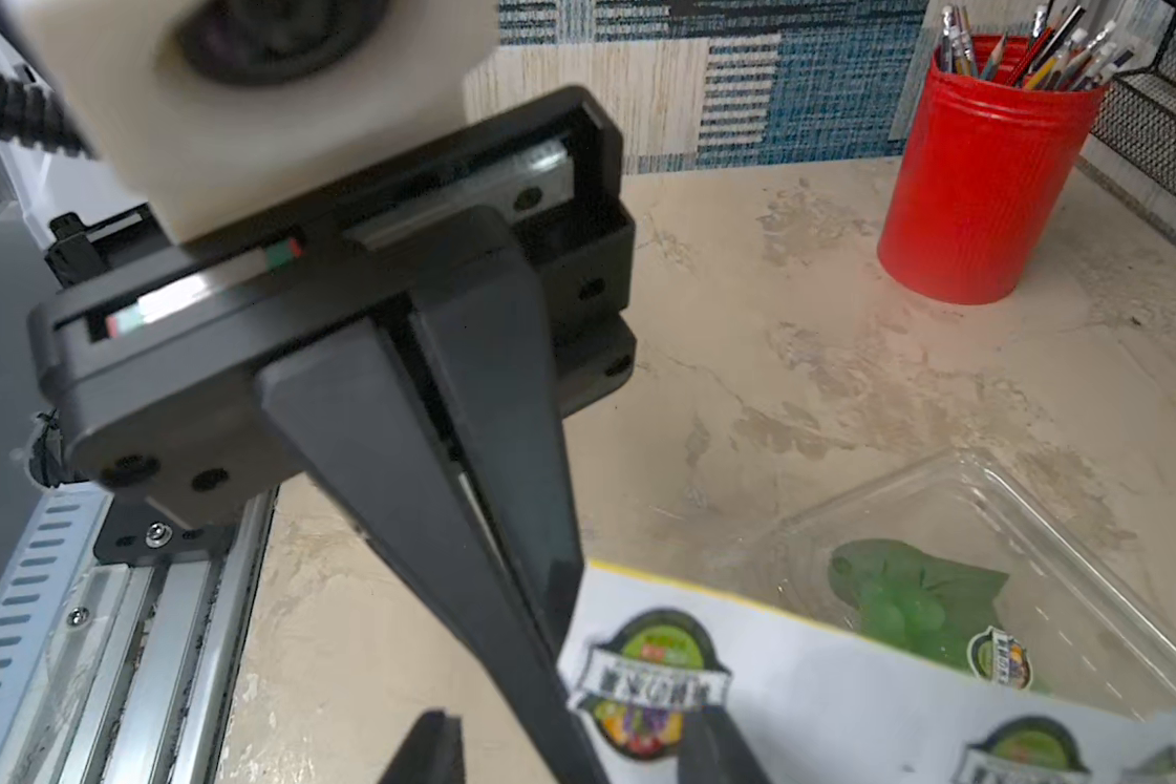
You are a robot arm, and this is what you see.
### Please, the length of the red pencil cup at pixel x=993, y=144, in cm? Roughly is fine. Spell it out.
Fifteen centimetres

